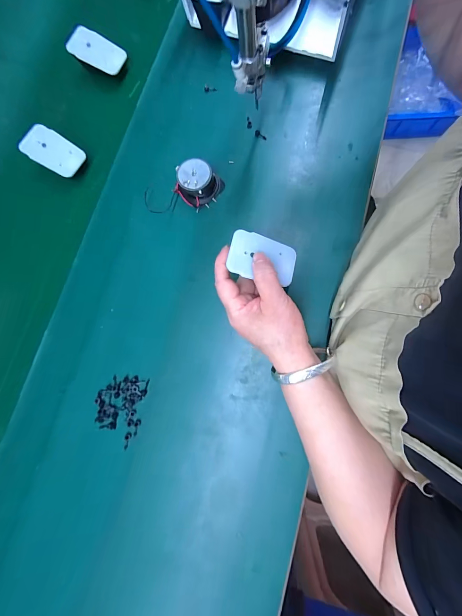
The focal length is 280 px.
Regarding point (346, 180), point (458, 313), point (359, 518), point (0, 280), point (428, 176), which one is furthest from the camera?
point (0, 280)

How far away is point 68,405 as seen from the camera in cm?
37.9

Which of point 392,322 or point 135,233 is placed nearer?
point 392,322

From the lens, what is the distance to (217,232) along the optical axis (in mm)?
360

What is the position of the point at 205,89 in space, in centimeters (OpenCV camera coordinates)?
(-3.6, -31.6, 35.9)

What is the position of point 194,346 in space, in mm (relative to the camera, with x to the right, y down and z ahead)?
(-40, 41, 362)

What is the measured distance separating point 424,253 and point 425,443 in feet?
0.462

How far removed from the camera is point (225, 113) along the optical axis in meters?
0.359

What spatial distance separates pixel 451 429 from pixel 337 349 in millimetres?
108

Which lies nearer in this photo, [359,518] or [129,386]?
[359,518]

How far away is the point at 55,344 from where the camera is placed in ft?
1.253

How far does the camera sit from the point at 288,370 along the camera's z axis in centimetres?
26.2

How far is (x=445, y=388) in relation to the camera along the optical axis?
0.181 m

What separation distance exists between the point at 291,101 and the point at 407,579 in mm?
500

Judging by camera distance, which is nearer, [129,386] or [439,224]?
[439,224]

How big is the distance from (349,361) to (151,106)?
417 millimetres

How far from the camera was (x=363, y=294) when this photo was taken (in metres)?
0.258

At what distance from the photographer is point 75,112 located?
402 millimetres

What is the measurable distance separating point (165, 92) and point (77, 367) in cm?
38.7

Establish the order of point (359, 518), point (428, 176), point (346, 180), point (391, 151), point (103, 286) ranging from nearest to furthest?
1. point (428, 176)
2. point (359, 518)
3. point (346, 180)
4. point (103, 286)
5. point (391, 151)

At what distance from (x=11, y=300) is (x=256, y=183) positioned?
0.379m

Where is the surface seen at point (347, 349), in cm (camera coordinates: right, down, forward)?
(11.1, 3.6, 26.0)

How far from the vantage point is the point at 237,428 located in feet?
1.144
